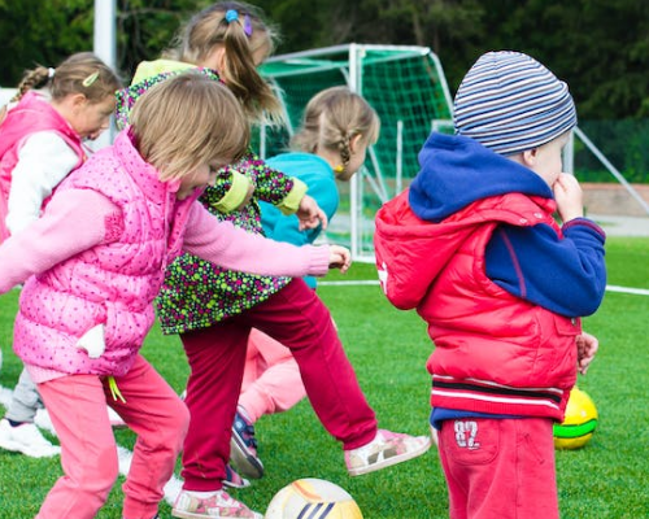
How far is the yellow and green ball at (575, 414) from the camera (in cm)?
498.0
